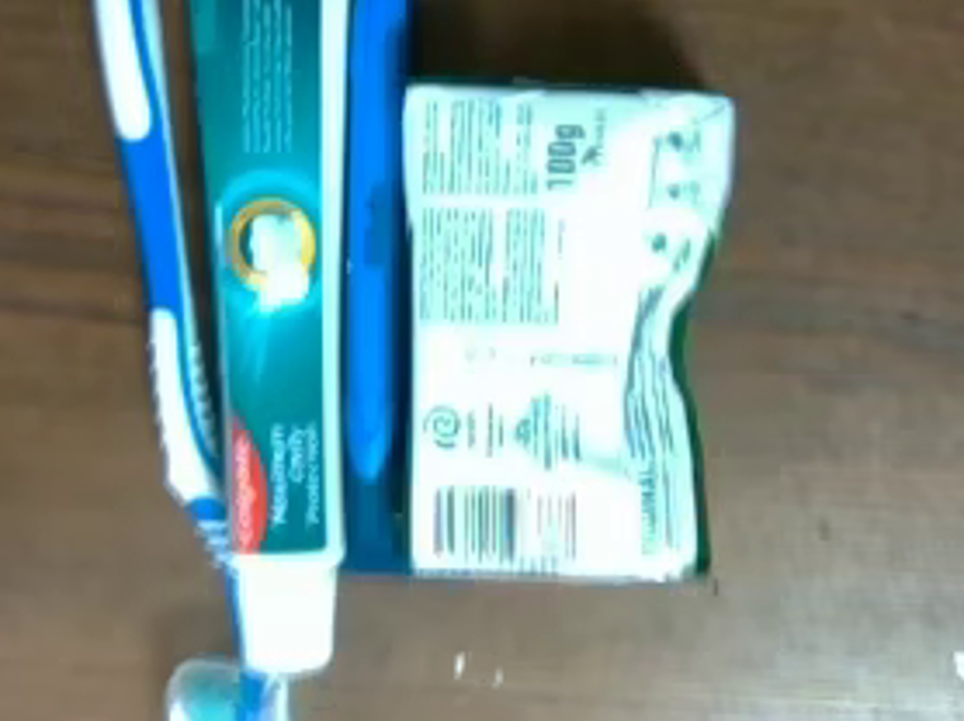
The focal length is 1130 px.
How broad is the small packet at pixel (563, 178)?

4.5 cm

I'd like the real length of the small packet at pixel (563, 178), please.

8.3 cm

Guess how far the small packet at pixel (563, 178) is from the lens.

18.5 cm

